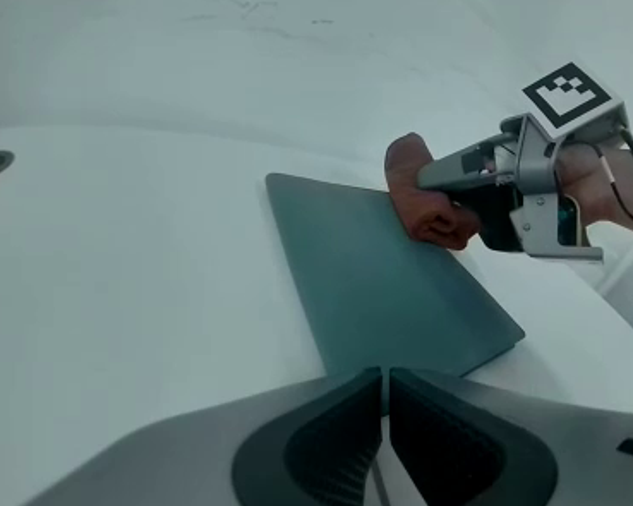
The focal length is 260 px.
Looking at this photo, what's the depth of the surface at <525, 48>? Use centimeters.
The surface at <525, 48> sits about 32.4 cm away.
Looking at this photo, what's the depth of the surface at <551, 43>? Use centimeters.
Around 31.4 cm.
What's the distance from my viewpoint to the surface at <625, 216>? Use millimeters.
About 106 mm.
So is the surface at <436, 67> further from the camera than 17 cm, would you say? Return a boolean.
True
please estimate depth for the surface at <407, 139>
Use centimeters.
It's roughly 27.0 cm from the lens.
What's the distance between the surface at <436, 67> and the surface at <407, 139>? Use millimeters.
Around 211 mm.
